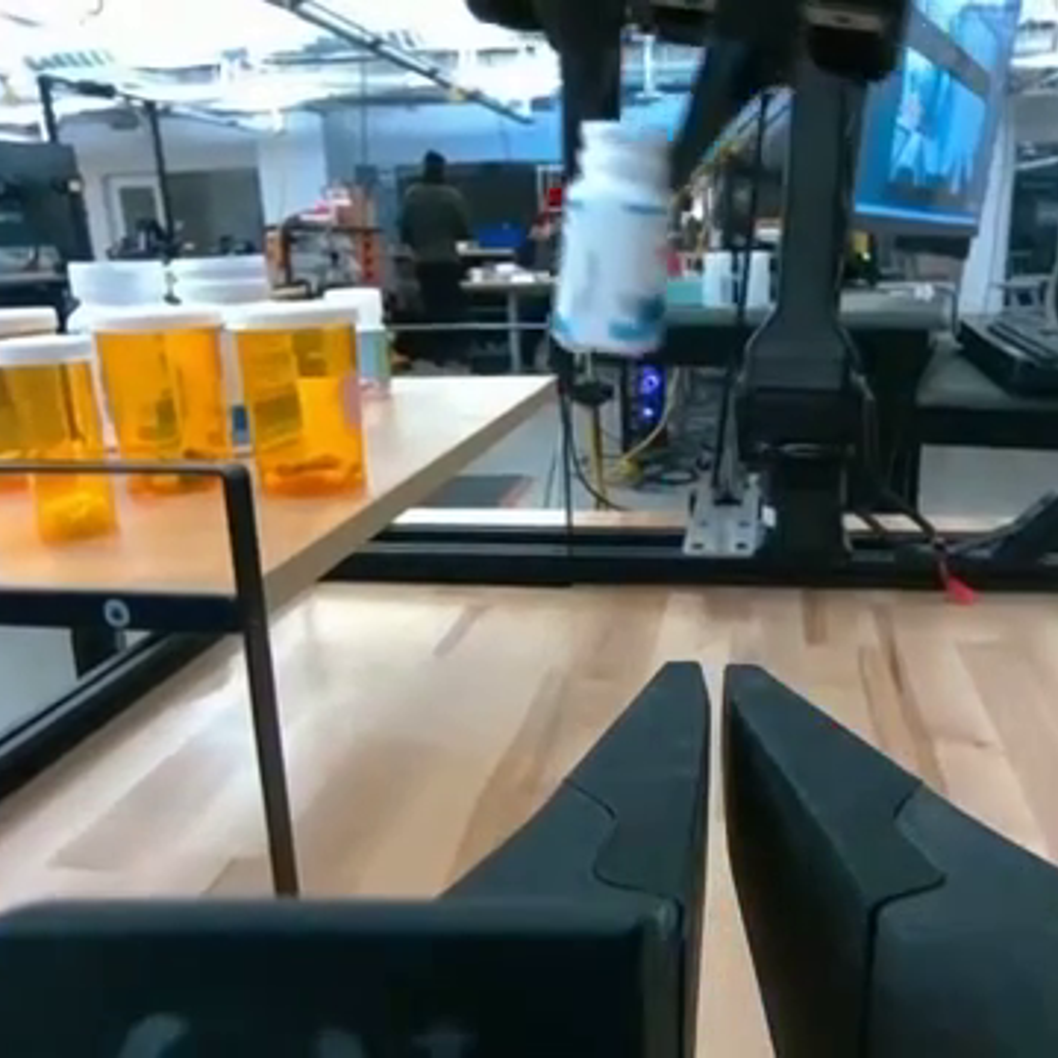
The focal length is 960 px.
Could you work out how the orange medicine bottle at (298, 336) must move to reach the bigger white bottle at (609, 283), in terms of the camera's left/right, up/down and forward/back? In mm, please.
right 115 mm, up 23 mm, forward 13 mm
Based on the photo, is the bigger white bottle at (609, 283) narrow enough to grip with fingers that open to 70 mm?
yes
